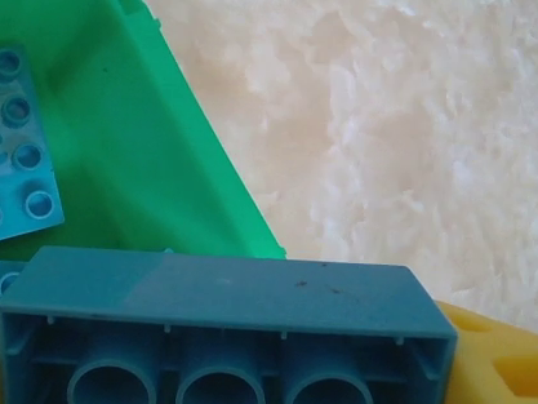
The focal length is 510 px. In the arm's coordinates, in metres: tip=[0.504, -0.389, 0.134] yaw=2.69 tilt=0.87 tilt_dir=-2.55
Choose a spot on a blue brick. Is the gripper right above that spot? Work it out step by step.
Blue brick: pixel (225, 313)
Spot straight below the gripper: (220, 329)
Error right in the image ≈ -0.014 m
Error up in the image ≈ 0.004 m
Image right, in the arm's axes = (cos(yaw), sin(yaw)) = (cos(2.69), sin(2.69)) = (-0.900, 0.436)
Image up, in the arm's axes = (-sin(yaw), cos(yaw)) = (-0.436, -0.900)
Move = error right × image right + error up × image up = -0.014 × (-0.900, 0.436) + 0.004 × (-0.436, -0.900) = (0.011, -0.010) m
Goal = tip + move = (0.504, -0.389) + (0.011, -0.010) = (0.515, -0.399) m
Distance to move = √(0.011² + (-0.010)²) = 0.015 m
Lined up (within 0.02 m)? 0.015 < 0.02, so yes
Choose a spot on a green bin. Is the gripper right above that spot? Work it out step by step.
Green bin: pixel (160, 127)
Spot straight below the gripper: (220, 329)
Error right in the image ≈ 0.004 m
Error up in the image ≈ 0.050 m
Image right, in the arm's axes = (cos(yaw), sin(yaw)) = (cos(2.69), sin(2.69)) = (-0.900, 0.436)
Image up, in the arm's axes = (-sin(yaw), cos(yaw)) = (-0.436, -0.900)
Move = error right × image right + error up × image up = 0.004 × (-0.900, 0.436) + 0.050 × (-0.436, -0.900) = (-0.025, -0.043) m
Goal = tip + move = (0.504, -0.389) + (-0.025, -0.043) = (0.479, -0.432) m
Distance to move = √((-0.025)² + (-0.043)²) = 0.050 m
Lined up (within 0.02 m)? 0.050 ≥ 0.02, so no
